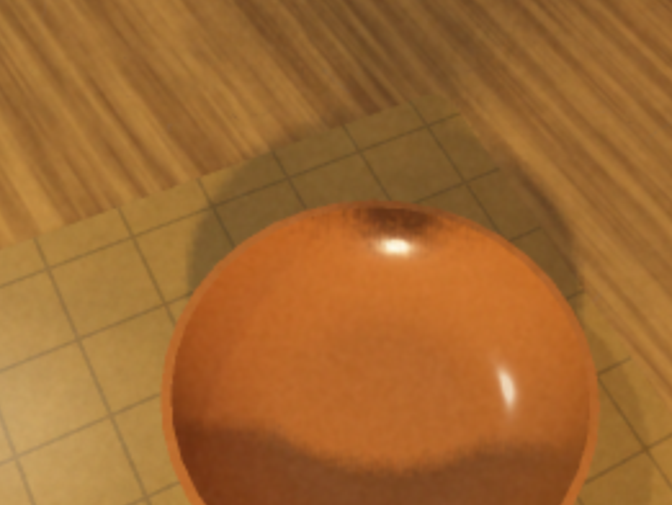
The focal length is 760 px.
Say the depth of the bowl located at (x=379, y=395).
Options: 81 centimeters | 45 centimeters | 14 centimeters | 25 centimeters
25 centimeters
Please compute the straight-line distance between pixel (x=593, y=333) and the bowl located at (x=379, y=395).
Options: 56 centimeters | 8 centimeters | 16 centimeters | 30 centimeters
8 centimeters
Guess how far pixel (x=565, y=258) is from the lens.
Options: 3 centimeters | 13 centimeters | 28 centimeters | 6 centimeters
28 centimeters
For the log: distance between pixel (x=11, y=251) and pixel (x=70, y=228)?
2 centimeters.
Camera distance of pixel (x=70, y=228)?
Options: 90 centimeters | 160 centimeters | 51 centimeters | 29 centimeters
29 centimeters
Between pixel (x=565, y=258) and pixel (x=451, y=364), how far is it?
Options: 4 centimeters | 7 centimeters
7 centimeters
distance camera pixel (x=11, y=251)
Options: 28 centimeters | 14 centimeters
28 centimeters
